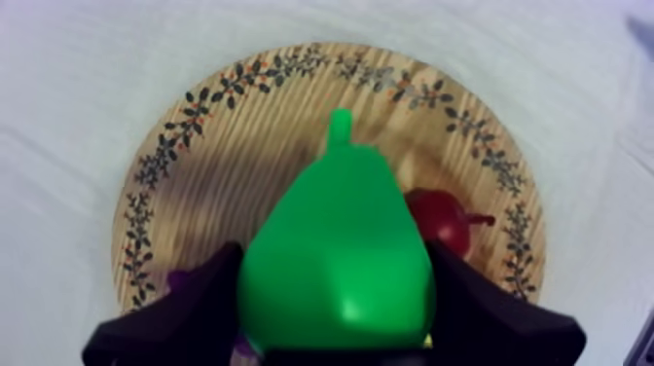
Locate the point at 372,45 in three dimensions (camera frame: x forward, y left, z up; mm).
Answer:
(253, -32, 99)

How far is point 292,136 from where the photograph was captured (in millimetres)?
251

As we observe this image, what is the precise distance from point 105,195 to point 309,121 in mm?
168

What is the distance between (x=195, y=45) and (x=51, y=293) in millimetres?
249

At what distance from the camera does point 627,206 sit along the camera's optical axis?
0.864 feet

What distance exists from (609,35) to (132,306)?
18.50 inches

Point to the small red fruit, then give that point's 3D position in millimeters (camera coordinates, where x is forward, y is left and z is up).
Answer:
(442,218), at (216, -69, -19)

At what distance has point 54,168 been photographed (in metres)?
0.254

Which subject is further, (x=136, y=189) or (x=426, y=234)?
(x=136, y=189)

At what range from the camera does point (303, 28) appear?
25.2 cm

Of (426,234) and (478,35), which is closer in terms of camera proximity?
(426,234)

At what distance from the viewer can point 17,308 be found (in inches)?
10.16

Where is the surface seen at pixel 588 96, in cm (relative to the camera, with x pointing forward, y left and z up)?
(25.7, -22.3, 7.6)

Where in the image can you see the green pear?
[344, 209]

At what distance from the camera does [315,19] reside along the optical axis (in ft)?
0.825

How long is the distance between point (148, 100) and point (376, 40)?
173 millimetres

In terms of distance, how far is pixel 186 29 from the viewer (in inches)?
9.86

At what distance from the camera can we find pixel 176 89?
0.829ft
